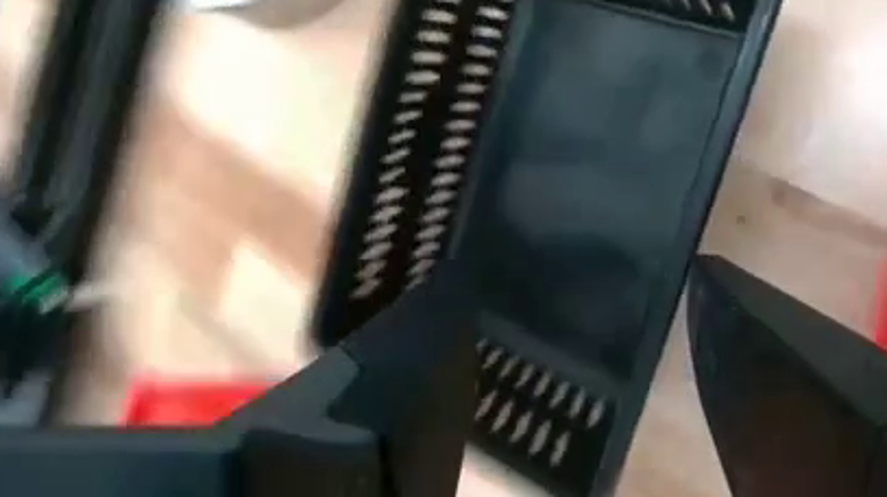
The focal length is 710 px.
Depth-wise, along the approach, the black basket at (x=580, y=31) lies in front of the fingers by 7.6 inches.
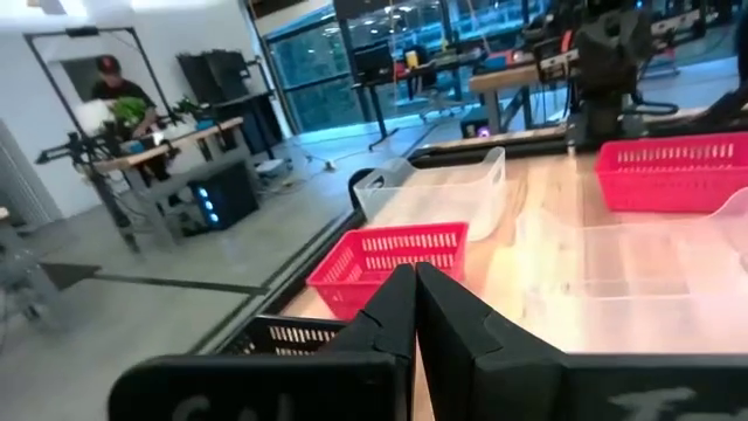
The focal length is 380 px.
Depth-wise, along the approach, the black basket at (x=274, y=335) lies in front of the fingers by 7.9 inches.
